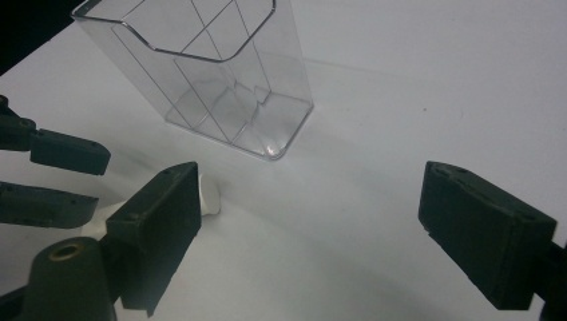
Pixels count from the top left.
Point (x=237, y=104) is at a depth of 6.2in.
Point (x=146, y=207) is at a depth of 2.6in.
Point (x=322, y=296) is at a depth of 5.8in.
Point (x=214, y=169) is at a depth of 8.4in.
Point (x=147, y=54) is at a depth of 6.4in.
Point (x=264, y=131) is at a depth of 7.0in.
